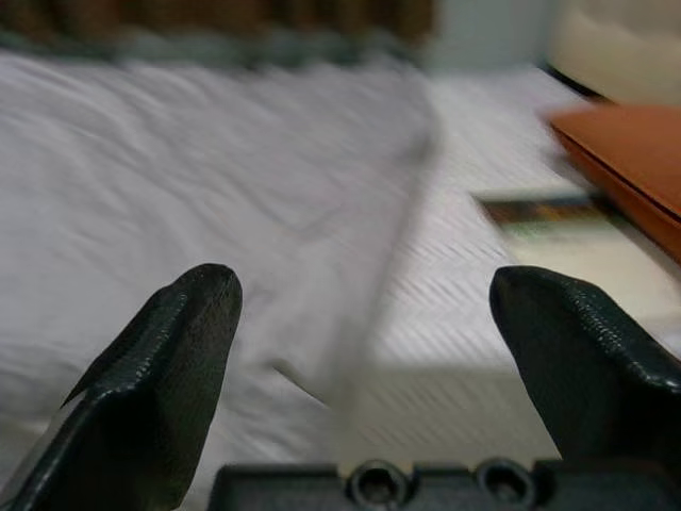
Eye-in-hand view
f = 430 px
How far off is the point at x=581, y=308 from whoever took this picture? Don't use digits.
=> seventy-two millimetres
Work out how far the point at x=40, y=322 is from the camera's viewpoint. Don't use digits.
=> four hundred twenty-three millimetres
In this photo, does the point at x=429, y=26 lie less than 460 millimetres from the point the shot was taken from? Reply YES or NO.
=> NO
From the camera, how far is the point at x=325, y=270? Don't use digits.
=> four hundred thirty millimetres
Between the point at x=256, y=256 and the point at x=213, y=364, which is at greater depth?
=> the point at x=256, y=256
Give me the range from the camera to the point at x=532, y=283. Don't use digits.
=> eighty-six millimetres
